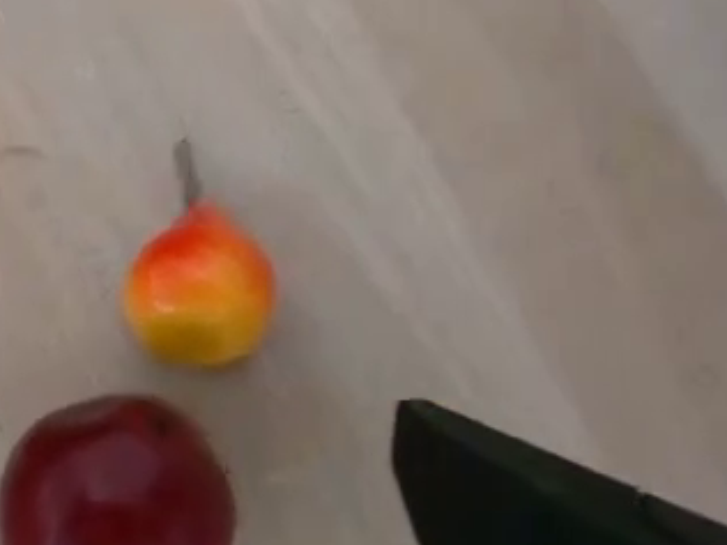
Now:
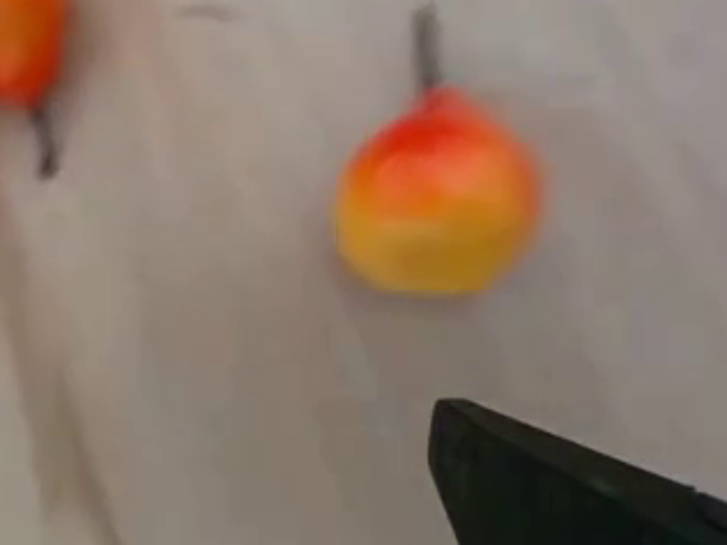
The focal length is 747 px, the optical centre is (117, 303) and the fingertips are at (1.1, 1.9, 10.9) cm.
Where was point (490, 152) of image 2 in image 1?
[236, 252]
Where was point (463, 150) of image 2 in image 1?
[216, 251]
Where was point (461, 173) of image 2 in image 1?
[216, 270]
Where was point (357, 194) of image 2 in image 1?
[138, 292]
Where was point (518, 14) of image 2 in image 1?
[254, 140]
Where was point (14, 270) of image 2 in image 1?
out of view
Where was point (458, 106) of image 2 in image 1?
[213, 216]
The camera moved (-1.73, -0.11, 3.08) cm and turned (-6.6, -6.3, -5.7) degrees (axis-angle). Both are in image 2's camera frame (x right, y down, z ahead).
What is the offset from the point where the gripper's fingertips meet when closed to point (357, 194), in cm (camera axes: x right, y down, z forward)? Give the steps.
Same point in image 1: (138, 292)
Lens distortion: small
Without the rotation = (138, 292) rotated by (6.6, 6.3, 5.7) degrees = (227, 211)
Parallax in x = 227 - 357 = -130 px
Pixels from centre = 227 - 117 = 110 px
Depth = (focal length · move right - pixels from centre · move ahead) / parallax = (747 · (-1.73) - 110 · 3.08) / (-130) = (-1292.31 - 338.8) / (-130) = -1631.11 / (-130) = 12.5 cm
Right of the camera = (x - centre x) · depth / focal length = (357 - 117) · 12.5 / 747 = 4.0 cm
Down from the camera = (y - centre y) · depth / focal length = (194 - 303) · 12.5 / 747 = -1.8 cm
From the fingertips = (right, down, depth) - fingertips = (4.0, -1.8, 12.5) - (1.1, 1.9, 10.9) = (2.9, -3.7, 1.6) cm
Between the fingers? no
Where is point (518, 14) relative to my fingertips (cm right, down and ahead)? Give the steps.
Same point in image 1: (254, 140)
Lens distortion: small
Without the rotation = (254, 140) rotated by (6.6, 6.3, 5.7) degrees = (368, 61)
Parallax in x = 368 - 518 = -150 px
Pixels from centre = 368 - 117 = 251 px
Depth = (focal length · move right - pixels from centre · move ahead) / parallax = (747 · (-1.73) - 251 · 3.08) / (-150) = (-1292.31 - 773.08) / (-150) = -2065.39 / (-150) = 13.8 cm
Right of the camera = (x - centre x) · depth / focal length = (518 - 117) · 13.8 / 747 = 7.4 cm
Down from the camera = (y - centre y) · depth / focal length = (14 - 303) · 13.8 / 747 = -5.3 cm
From the fingertips = (right, down, depth) - fingertips = (7.4, -5.3, 13.8) - (1.1, 1.9, 10.9) = (6.3, -7.2, 2.9) cm
Between the fingers? no
